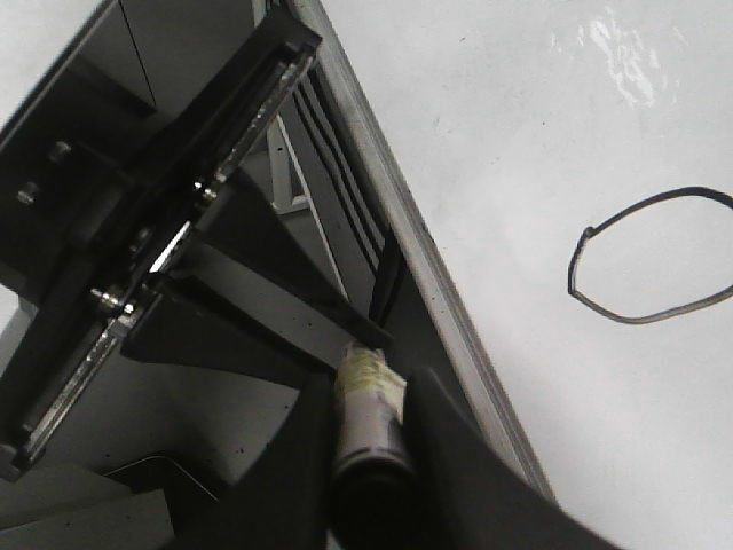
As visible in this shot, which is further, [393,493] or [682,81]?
[682,81]

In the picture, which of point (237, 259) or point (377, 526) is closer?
point (377, 526)

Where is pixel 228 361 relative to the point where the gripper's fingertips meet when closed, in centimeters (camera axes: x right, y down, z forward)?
(-4.1, -0.4, 4.0)

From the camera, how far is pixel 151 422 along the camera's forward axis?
3.704 ft

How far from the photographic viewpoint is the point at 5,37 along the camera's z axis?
15.8 centimetres

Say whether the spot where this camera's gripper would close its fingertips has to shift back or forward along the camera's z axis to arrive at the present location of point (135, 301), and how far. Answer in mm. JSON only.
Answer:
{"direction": "forward", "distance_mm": 33}

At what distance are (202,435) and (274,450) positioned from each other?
1.14 m

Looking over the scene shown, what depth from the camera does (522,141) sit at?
27.1 centimetres

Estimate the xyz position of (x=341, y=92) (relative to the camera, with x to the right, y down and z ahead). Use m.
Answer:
(-0.019, -0.110, 0.362)

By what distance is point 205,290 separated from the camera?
0.18 meters

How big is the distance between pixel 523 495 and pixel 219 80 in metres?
0.14

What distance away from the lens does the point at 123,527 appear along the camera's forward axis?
0.77m

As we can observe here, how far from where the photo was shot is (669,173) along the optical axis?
0.23m

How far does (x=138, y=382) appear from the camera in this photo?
3.810 ft

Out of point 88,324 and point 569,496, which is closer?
point 88,324

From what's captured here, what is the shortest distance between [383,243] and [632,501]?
1.004 ft

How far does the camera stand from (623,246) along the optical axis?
23.5 cm

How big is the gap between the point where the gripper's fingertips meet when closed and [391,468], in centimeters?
3.2

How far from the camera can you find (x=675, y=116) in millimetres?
225

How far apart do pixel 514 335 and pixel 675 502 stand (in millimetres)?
90

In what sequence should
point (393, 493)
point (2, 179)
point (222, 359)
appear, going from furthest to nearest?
point (222, 359) > point (2, 179) > point (393, 493)

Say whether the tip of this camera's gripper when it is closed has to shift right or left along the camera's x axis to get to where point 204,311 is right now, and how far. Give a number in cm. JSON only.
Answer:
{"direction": "left", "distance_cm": 4.6}

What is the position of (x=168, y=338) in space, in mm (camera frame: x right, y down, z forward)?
(-54, 20, 152)

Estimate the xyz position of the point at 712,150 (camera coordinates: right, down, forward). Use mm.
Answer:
(130, -43, 215)

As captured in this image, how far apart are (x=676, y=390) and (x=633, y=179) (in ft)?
0.28

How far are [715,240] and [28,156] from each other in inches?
8.91

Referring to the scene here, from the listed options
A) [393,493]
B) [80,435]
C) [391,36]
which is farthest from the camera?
[80,435]
